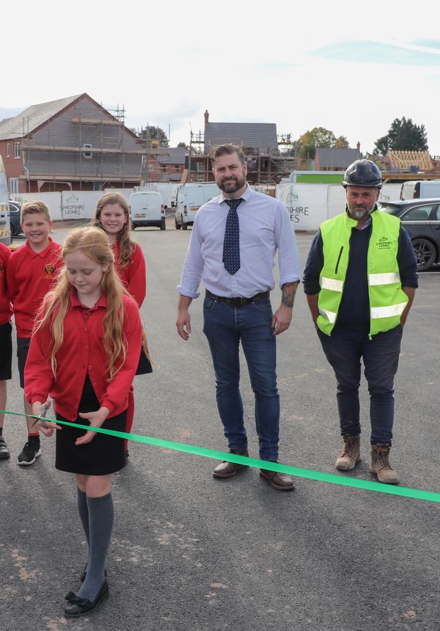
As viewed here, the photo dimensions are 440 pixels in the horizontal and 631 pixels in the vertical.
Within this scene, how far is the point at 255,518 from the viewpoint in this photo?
4102mm

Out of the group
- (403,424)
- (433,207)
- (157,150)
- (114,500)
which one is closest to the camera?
(114,500)

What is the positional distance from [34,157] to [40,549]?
67282mm

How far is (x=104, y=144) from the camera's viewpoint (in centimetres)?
6975

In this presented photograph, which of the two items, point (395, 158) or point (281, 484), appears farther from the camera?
point (395, 158)

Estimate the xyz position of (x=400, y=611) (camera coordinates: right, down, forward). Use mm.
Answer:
(775, 1274, 3146)

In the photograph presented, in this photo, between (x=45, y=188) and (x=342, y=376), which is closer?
(x=342, y=376)

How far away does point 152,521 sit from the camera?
4062mm

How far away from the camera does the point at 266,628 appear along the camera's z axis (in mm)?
3016

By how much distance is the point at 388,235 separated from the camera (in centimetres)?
455

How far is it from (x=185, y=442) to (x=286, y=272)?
1528 mm

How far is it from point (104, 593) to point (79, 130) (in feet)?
226

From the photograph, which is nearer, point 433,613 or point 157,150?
point 433,613

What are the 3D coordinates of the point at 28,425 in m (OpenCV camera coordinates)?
(-1.34, 0.77, 5.12)

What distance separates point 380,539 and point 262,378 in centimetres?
126

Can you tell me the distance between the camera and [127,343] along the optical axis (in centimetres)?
324

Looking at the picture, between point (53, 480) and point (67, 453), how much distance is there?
1.57 m

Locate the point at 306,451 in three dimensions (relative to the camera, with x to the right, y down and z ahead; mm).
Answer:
(613, 960, 5156)

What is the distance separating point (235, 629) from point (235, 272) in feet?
7.35

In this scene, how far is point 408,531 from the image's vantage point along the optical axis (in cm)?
391

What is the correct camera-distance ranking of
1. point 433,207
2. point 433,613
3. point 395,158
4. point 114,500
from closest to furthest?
point 433,613
point 114,500
point 433,207
point 395,158

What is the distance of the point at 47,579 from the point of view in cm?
343

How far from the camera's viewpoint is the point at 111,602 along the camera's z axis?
324 cm
